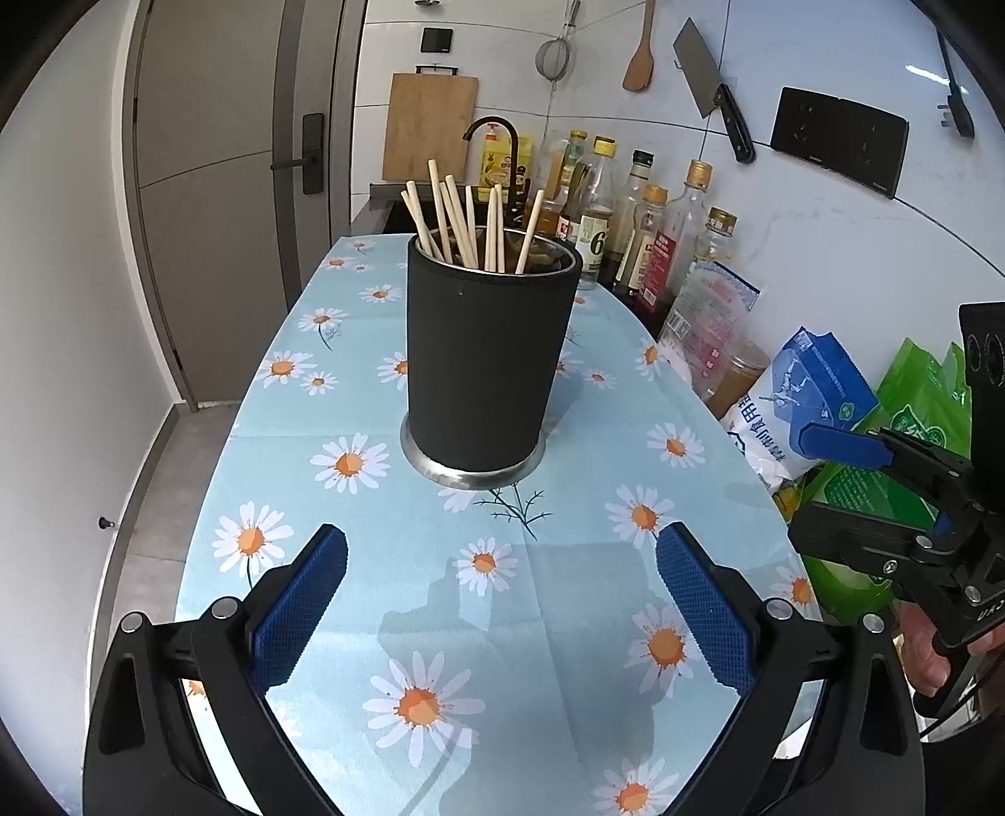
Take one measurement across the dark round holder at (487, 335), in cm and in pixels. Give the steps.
Actual size ≈ 9.6 cm
Opposite edges: (408, 359), (556, 365)
Size in the image = sqrt((556 - 408)^2 + (365 - 359)^2) = 148 px
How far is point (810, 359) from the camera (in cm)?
26.4
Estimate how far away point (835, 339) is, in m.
0.240
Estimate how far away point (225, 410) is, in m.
1.458
